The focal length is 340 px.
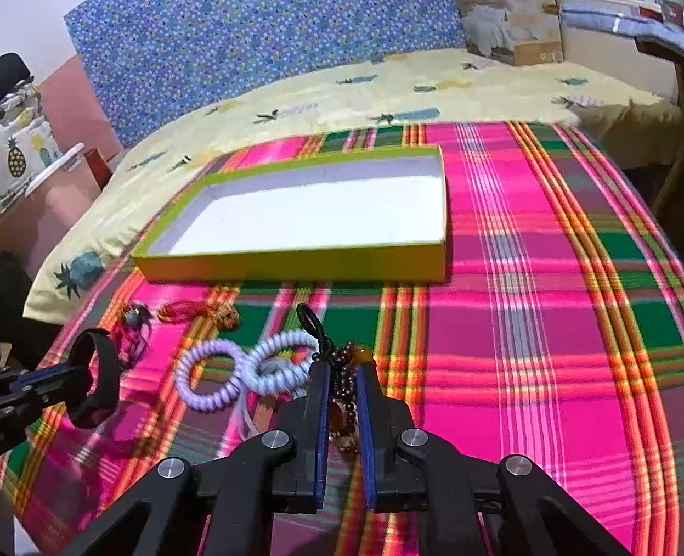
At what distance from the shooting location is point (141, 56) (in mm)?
1054

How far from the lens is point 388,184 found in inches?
12.63

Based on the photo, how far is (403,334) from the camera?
0.194 metres

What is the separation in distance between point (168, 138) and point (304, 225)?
1.154m

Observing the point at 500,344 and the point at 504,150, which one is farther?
the point at 504,150

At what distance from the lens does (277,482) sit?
0.216 feet

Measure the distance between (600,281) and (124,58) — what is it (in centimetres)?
173.2

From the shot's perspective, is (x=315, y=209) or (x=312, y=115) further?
(x=312, y=115)

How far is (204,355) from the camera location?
0.689 feet

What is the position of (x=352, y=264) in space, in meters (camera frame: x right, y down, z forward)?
(0.007, -0.009, 0.220)

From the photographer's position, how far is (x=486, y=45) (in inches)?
44.43

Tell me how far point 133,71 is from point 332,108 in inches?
40.90

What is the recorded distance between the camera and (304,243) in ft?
0.915

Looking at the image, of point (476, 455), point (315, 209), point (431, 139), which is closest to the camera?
point (476, 455)

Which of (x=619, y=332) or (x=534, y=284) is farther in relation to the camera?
(x=534, y=284)

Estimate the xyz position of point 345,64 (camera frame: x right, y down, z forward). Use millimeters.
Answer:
(18, -957, 1297)

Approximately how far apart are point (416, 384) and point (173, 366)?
165 mm

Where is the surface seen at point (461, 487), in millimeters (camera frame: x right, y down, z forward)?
(25, 44, 58)

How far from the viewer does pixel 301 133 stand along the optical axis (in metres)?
0.729

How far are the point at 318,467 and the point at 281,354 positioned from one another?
0.135 meters

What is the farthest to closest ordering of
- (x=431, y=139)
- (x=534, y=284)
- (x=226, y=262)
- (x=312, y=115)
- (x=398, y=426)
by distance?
1. (x=312, y=115)
2. (x=431, y=139)
3. (x=226, y=262)
4. (x=534, y=284)
5. (x=398, y=426)

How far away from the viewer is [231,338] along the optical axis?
22.1 cm

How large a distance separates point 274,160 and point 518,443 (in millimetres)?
429
